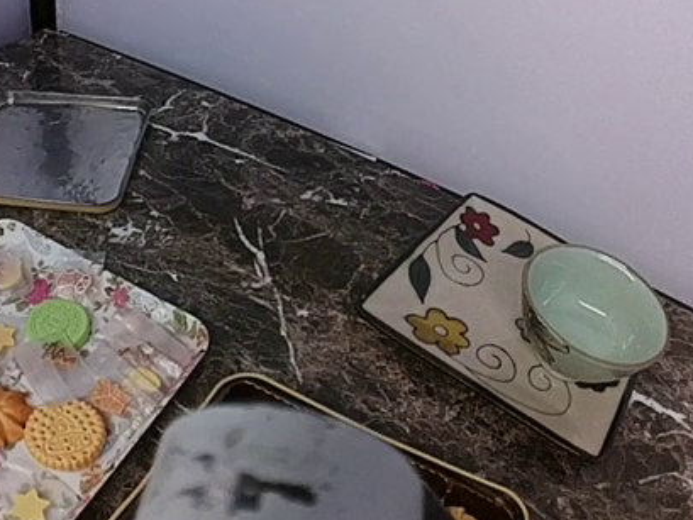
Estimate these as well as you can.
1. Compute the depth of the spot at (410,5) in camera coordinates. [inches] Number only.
20.3
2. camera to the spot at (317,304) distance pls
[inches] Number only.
17.0
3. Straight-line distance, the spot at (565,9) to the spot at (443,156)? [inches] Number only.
7.9
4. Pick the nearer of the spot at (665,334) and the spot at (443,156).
spot at (665,334)
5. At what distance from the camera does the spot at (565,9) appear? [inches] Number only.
17.9
